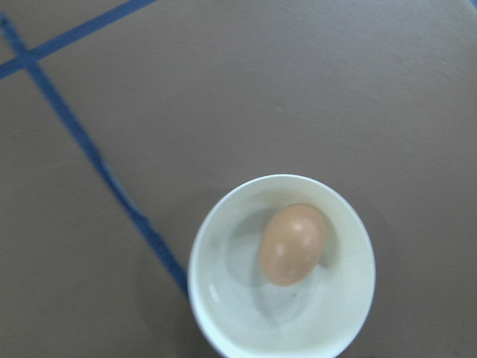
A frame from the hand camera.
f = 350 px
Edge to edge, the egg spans 4 cm.
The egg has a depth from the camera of 22 cm.
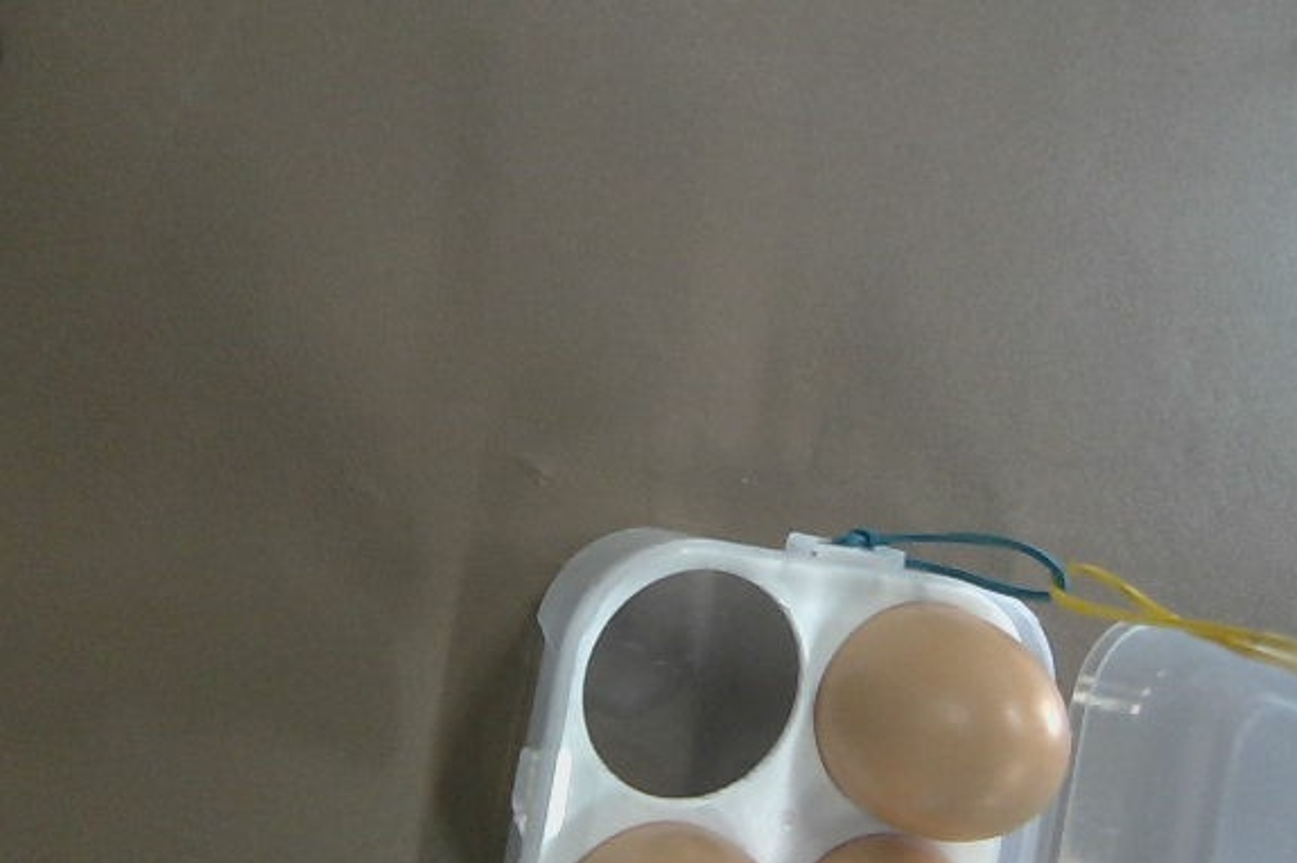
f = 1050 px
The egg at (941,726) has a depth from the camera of 19 cm.
